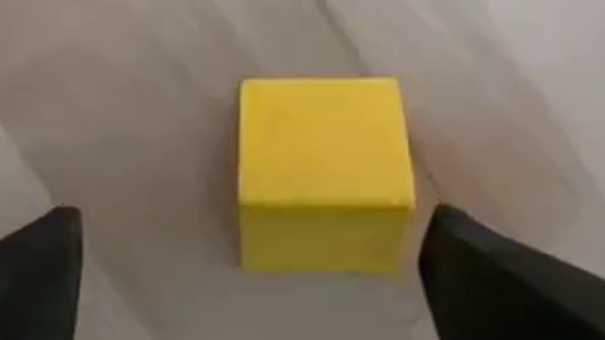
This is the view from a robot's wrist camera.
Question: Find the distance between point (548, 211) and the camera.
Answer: Roughly 13.7 cm from the viewpoint.

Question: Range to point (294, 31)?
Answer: Its depth is about 12.8 cm.

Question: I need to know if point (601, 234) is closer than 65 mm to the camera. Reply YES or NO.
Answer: NO.

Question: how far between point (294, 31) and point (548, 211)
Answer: They're about 6.0 cm apart.

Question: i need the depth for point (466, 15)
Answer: I'd say 13.0 cm.

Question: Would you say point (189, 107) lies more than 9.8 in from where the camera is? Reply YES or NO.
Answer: NO.

